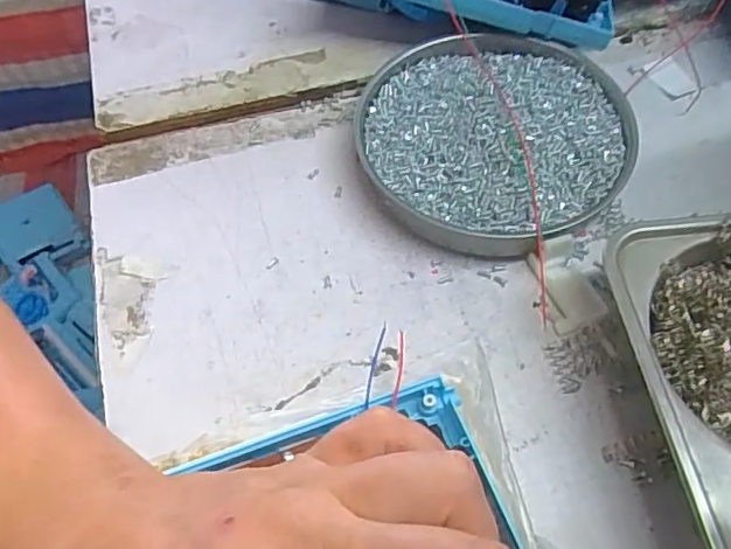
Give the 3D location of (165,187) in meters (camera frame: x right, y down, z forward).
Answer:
(-0.105, -0.046, 0.350)

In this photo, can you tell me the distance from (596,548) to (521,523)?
4.5 cm

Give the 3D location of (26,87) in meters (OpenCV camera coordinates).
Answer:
(-0.568, -0.314, 1.111)

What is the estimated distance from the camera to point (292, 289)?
314 mm

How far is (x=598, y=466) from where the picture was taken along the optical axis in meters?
0.27

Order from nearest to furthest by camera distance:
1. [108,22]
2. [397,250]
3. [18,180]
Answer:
[397,250] → [108,22] → [18,180]

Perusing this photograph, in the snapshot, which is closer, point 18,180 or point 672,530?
point 672,530

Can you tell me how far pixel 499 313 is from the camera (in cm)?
30.5

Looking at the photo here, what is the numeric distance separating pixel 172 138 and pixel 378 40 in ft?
0.44

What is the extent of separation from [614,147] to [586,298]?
3.16 inches

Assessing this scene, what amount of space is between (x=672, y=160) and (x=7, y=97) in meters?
1.12

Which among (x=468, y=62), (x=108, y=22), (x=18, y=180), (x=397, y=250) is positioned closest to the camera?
(x=397, y=250)

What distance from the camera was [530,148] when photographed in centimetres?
33.5

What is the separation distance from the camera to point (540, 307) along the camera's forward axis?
304mm

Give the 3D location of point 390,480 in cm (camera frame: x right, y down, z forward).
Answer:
(0.6, 5.2, 16.7)

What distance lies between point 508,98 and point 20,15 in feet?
3.08

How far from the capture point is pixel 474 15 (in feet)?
1.18

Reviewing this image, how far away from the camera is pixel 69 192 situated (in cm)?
127.2

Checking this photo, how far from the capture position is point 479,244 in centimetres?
31.5

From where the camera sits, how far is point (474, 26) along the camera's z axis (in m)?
0.37

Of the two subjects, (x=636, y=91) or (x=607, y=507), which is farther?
(x=636, y=91)

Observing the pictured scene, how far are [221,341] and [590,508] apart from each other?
0.557ft

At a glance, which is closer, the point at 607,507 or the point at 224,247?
the point at 607,507
